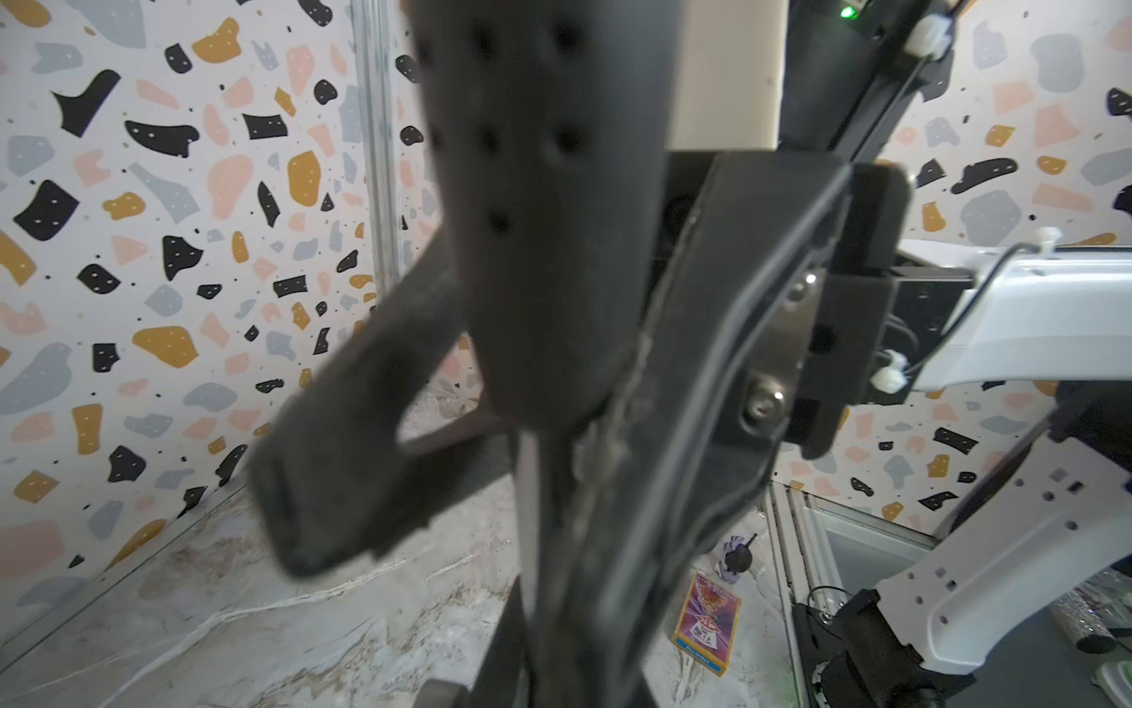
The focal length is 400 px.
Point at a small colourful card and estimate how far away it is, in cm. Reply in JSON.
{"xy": [709, 615], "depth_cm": 46.5}
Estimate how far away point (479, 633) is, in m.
0.43
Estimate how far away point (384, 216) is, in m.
0.67
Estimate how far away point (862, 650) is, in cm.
34.5
